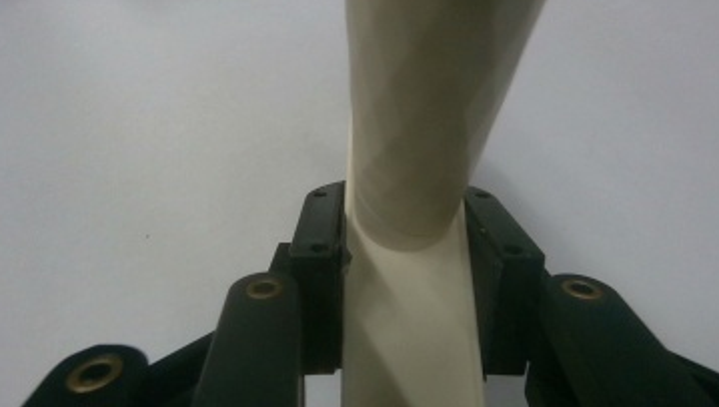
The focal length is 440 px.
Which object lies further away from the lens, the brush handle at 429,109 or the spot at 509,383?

spot at 509,383

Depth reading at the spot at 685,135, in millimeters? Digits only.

212

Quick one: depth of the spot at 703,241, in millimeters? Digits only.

187

